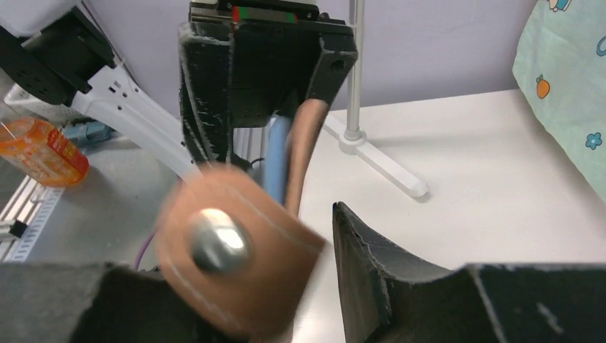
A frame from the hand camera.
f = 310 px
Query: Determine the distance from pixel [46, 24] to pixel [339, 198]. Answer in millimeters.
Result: ~467 millimeters.
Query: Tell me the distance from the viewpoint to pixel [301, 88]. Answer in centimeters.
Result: ~17.1 centimeters.
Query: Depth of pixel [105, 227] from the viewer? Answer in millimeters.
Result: ~609 millimeters.
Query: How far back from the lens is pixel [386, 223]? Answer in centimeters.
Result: ~53.4 centimeters.
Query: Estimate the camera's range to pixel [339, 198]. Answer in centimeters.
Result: ~57.7 centimeters.
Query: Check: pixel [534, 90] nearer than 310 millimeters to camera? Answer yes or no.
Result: No.
